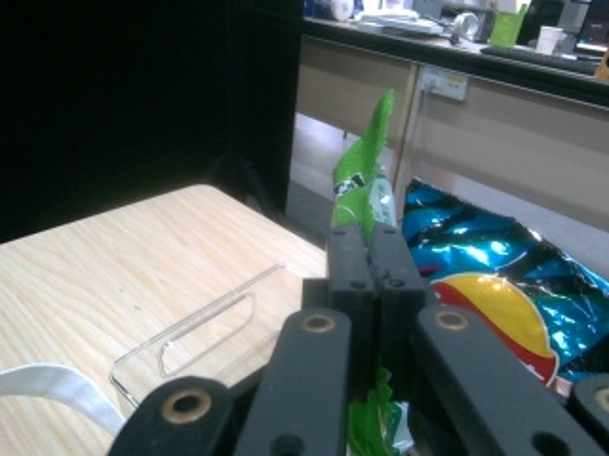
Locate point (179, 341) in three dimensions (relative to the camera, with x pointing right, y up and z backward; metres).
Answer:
(-0.107, -0.097, -0.359)

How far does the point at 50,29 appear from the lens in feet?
3.308

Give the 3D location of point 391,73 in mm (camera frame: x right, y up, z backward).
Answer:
(316, 564, -1489)

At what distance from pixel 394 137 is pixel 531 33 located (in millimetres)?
710

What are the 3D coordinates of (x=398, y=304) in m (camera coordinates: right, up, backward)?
(0.018, -0.015, -0.079)

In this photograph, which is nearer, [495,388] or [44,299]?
[495,388]

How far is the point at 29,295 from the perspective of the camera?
0.396 m

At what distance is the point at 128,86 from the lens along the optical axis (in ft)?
3.899

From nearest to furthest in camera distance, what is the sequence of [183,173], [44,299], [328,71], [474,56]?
[44,299] → [474,56] → [183,173] → [328,71]

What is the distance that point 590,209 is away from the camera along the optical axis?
3.921ft

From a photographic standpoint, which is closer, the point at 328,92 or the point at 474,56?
the point at 474,56

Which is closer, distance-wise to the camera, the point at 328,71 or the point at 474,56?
the point at 474,56

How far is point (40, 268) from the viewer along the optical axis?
0.428 metres

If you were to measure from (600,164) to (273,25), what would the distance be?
1.023m

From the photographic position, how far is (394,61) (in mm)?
1466

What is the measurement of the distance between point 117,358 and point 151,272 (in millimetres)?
111

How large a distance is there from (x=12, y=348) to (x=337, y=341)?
37.6 cm

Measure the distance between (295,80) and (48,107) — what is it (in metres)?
0.662

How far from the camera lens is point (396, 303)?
79mm

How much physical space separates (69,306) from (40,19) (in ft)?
3.006

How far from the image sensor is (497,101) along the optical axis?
4.169 feet

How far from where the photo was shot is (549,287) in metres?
0.155

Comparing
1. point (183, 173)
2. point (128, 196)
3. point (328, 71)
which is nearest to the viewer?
point (128, 196)
